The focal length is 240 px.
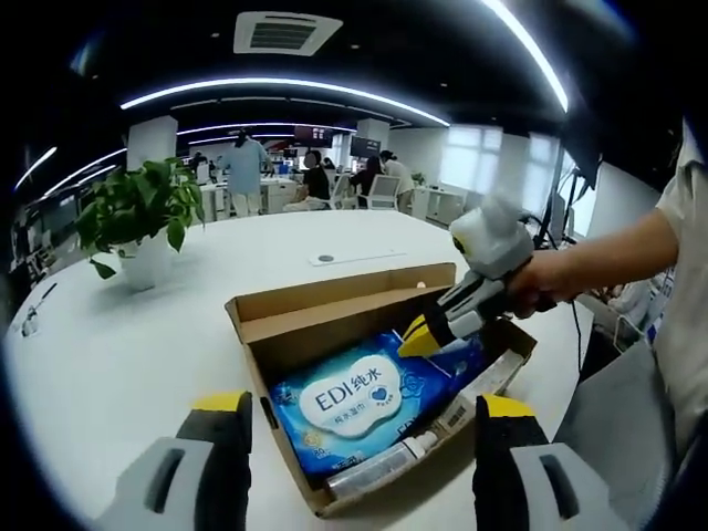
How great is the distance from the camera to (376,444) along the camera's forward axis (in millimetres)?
179

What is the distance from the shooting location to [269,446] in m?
0.18

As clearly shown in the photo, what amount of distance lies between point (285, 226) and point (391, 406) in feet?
2.55

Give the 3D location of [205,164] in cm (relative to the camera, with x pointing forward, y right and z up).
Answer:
(364.7, -346.0, 268.8)

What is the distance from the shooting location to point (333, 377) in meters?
0.23

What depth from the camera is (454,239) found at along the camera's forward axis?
0.719ft

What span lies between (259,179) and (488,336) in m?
2.85

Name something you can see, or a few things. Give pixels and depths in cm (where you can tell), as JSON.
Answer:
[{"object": "slim tube", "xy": [382, 462], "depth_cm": 15.7}, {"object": "white table", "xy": [122, 354]}, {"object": "pack", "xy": [360, 399], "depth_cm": 21.1}, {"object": "box", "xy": [332, 304]}]

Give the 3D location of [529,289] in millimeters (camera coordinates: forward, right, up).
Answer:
(187, 161, -1)

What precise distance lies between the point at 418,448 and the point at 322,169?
9.315 feet

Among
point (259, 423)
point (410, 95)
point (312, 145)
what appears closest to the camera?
point (259, 423)

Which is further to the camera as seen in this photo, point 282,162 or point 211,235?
point 282,162

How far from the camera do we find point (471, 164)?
407.6 cm

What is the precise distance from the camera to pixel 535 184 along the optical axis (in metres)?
3.10

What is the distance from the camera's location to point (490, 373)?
21.5 cm

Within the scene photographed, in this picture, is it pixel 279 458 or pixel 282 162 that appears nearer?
pixel 279 458

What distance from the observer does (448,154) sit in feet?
14.56

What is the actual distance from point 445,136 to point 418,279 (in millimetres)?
5592
